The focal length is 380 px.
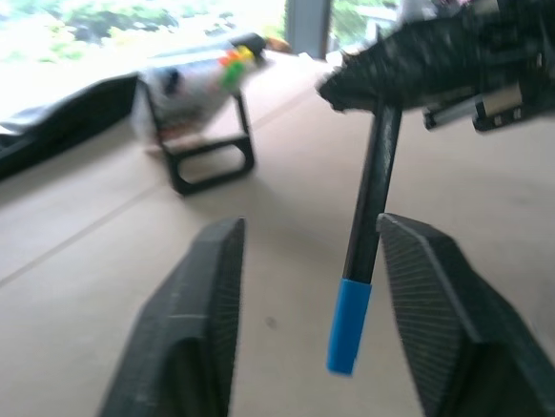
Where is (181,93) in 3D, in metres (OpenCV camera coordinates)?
(-0.069, -0.083, 0.273)

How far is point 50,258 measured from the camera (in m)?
0.236

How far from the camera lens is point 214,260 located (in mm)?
73

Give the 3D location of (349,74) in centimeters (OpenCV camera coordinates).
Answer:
(2.8, -5.2, 14.6)

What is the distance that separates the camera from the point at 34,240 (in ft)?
0.816

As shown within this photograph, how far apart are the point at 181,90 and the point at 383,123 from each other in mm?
178

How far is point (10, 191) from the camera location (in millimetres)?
299

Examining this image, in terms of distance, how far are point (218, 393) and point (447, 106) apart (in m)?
0.143

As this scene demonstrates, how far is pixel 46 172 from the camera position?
1.068 feet

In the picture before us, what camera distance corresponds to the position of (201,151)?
299mm

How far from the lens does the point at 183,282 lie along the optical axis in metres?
0.069

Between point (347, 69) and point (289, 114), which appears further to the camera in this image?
point (289, 114)

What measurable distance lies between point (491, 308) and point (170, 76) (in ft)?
0.834

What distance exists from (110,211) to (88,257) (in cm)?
5.3

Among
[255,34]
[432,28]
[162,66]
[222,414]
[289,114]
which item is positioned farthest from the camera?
[255,34]

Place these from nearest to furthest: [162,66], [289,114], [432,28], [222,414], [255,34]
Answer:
[222,414], [432,28], [162,66], [289,114], [255,34]

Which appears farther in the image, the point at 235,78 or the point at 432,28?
the point at 235,78

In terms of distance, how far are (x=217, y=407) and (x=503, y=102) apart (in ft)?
0.478

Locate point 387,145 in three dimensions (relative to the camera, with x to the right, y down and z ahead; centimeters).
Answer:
(4.0, -2.3, 13.7)

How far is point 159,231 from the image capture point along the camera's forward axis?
0.265m

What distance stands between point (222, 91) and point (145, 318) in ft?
0.802

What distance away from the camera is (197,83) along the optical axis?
0.270m

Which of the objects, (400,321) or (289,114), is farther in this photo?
(289,114)
